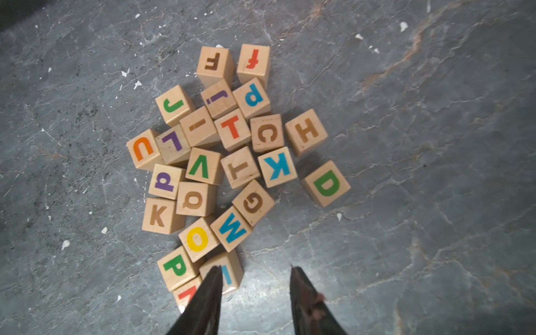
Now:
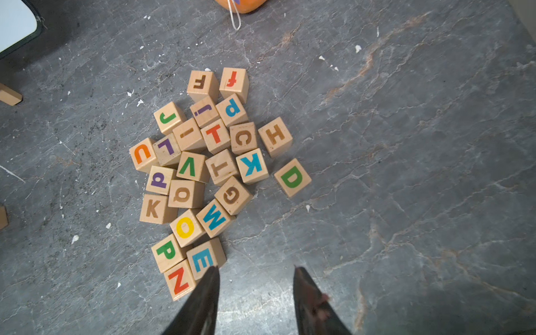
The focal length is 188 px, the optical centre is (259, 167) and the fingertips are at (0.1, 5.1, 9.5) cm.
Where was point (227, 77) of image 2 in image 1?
[247, 57]
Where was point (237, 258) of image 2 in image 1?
[256, 271]
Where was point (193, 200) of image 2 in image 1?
[206, 207]
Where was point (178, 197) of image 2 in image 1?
[188, 203]
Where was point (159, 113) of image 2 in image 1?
[163, 99]
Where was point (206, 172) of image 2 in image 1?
[221, 174]
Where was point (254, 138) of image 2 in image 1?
[280, 134]
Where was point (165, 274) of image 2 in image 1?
[175, 292]
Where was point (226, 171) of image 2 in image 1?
[247, 174]
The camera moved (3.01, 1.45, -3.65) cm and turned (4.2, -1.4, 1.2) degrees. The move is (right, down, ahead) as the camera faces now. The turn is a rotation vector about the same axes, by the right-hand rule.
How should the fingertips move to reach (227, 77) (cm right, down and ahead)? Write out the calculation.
Same point in image 1: (247, 57)
Lens distortion: small
With the camera's turn undone = (247, 57) rotated by (-4.2, 1.4, -1.2) degrees = (250, 75)
Parallax in x = 250 - 227 = 23 px
Pixels from centre = 250 - 259 = -9 px
Depth = (focal length * move right - pixels from centre * move ahead) / parallax = (188 * 3.01 - (-9) * (-3.65)) / 23 = (565.88 - 32.85) / 23 = 533.03 / 23 = 23.2 cm
Right of the camera ≈ -4.0 cm
Down from the camera ≈ -10.4 cm
Offset = (right, down, depth) - fingertips = (-4.0, -10.4, 23.2) - (0.1, 5.1, 9.5) = (-4.1, -15.5, 13.7) cm
Would the fingertips close on that exact spot? no
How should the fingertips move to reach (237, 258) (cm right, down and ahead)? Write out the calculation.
Same point in image 1: (256, 271)
Lens distortion: small
With the camera's turn undone = (256, 271) rotated by (-4.2, 1.4, -1.2) degrees = (263, 290)
Parallax in y = 290 - 258 = 32 px
Pixels from centre = 290 - 167 = 123 px
Depth = (focal length * move down - pixels from centre * move ahead) / parallax = (188 * 1.45 - 123 * (-3.65)) / 32 = (272.6 - (-448.95)) / 32 = 721.55 / 32 = 22.5 cm
Right of the camera ≈ -2.7 cm
Down from the camera ≈ 10.2 cm
Offset = (right, down, depth) - fingertips = (-2.7, 10.2, 22.5) - (0.1, 5.1, 9.5) = (-2.8, 5.1, 13.0) cm
Would the fingertips close on that exact spot? no
